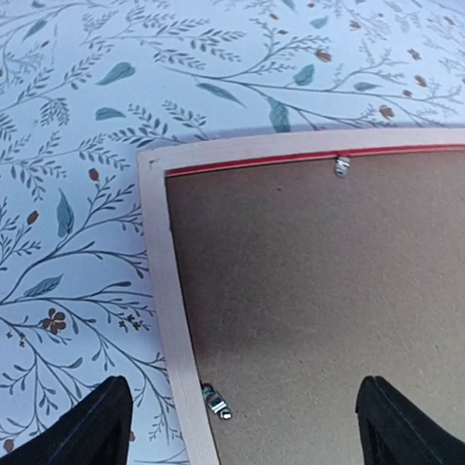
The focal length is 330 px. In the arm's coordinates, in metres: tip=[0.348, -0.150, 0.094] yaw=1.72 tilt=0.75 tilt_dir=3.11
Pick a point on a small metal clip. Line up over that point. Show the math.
Small metal clip: pixel (213, 399)
Spot straight below the gripper: (221, 364)
Error right in the picture ~ -0.004 m
Error up in the picture ~ -0.021 m
Picture right, in the arm's axes = (cos(yaw), sin(yaw)) = (cos(1.72), sin(1.72)) = (-0.149, 0.989)
Picture up, in the arm's axes = (-sin(yaw), cos(yaw)) = (-0.989, -0.149)
Move = error right * picture right + error up * picture up = -0.004 * (-0.149, 0.989) + (-0.021) * (-0.989, -0.149) = (0.021, -0.001) m
Goal = tip + move = (0.348, -0.150) + (0.021, -0.001) = (0.369, -0.151) m
Length of the move = sqrt(0.021**2 + (-0.001)**2) = 0.021 m
Lined up already (within 0.02 m)? 0.021 >= 0.02, so no
